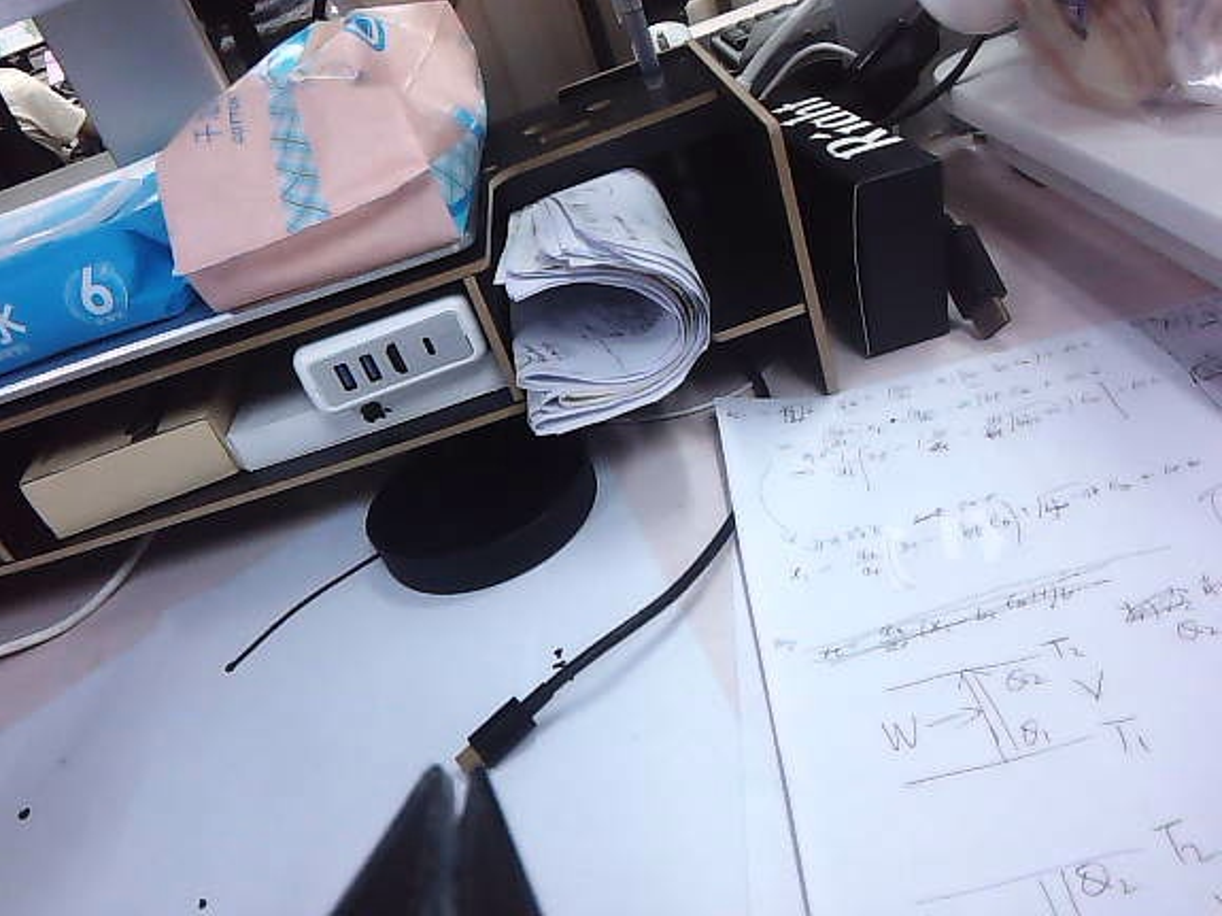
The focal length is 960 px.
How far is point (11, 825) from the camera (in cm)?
35.0
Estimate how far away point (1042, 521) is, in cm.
31.0
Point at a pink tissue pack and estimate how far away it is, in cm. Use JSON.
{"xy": [326, 173], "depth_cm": 36.0}
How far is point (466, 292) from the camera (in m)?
0.391
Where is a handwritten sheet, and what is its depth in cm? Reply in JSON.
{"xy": [982, 543], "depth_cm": 31.1}
